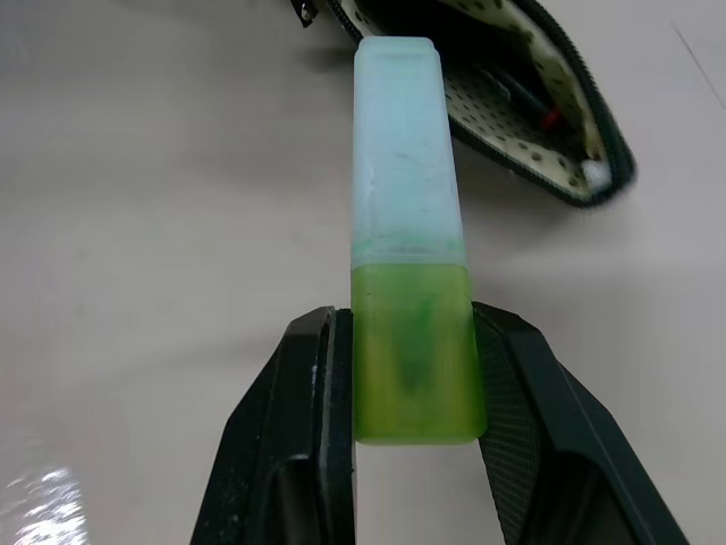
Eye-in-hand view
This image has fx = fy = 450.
### What distance is the highlighter located at (408,227) from the camera at? [metres]
About 0.097 m from the camera.

### What's the camera depth reading for the spot at (394,438)? [metres]
Maybe 0.079 m.

### Can you estimate how far the spot at (420,429) is from the spot at (456,366)? [metres]
Around 0.013 m.

